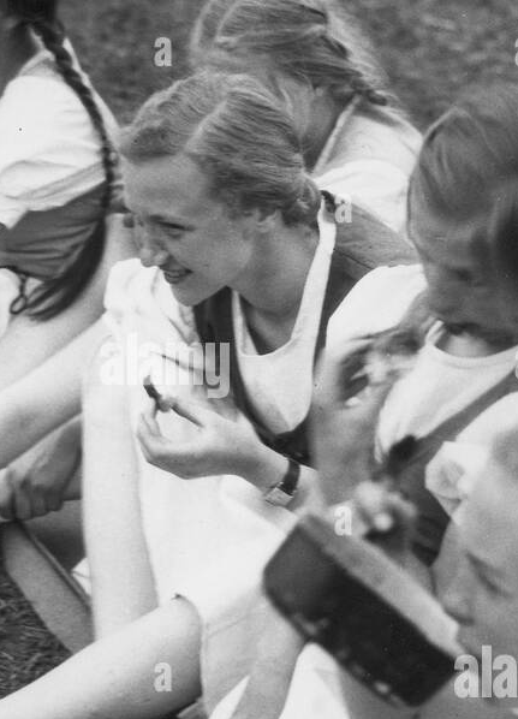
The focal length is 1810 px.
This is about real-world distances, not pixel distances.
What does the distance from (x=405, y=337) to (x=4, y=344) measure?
3.66 ft

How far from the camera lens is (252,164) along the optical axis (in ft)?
8.62

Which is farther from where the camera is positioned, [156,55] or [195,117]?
[156,55]

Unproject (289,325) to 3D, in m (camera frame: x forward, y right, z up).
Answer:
(2.73, 0.04, 0.05)

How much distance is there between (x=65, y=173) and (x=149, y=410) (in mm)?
854

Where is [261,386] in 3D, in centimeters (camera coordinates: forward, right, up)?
(273, 0, -4)

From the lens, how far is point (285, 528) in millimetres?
2583

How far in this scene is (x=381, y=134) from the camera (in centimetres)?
319

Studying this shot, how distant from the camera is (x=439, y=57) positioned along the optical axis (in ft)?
18.9

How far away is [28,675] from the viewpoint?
9.74 ft

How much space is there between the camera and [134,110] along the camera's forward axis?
507 centimetres

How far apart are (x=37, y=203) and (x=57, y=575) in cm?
69

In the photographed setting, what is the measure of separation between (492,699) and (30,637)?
3.95ft

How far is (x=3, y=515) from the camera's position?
323 cm

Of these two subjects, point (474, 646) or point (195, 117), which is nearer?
point (474, 646)

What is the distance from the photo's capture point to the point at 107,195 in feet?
11.2

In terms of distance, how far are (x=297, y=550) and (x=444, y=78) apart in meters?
3.91

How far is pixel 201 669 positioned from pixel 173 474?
0.28 m

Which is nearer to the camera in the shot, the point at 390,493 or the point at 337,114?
the point at 390,493

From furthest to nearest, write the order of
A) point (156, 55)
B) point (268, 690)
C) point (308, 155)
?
point (156, 55) → point (308, 155) → point (268, 690)

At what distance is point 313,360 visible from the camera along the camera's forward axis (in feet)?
8.80

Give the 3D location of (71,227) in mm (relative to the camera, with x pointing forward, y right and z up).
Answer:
(3411, -353, 248)

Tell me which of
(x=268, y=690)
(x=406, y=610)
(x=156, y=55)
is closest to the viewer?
(x=406, y=610)
